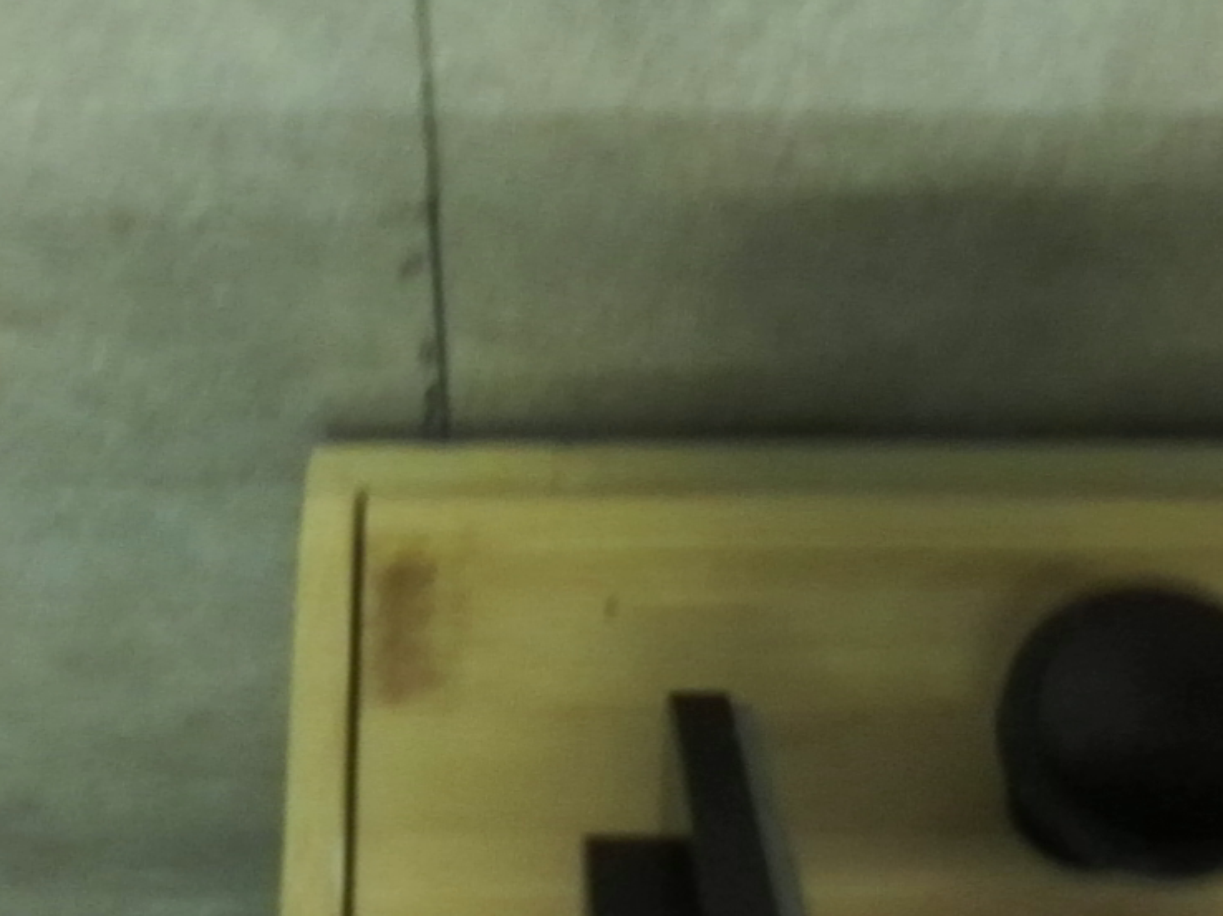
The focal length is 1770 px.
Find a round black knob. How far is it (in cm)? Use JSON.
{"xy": [1157, 713], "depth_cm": 16.9}
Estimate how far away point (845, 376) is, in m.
0.20
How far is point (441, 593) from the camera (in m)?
0.20
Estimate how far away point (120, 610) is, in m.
0.26
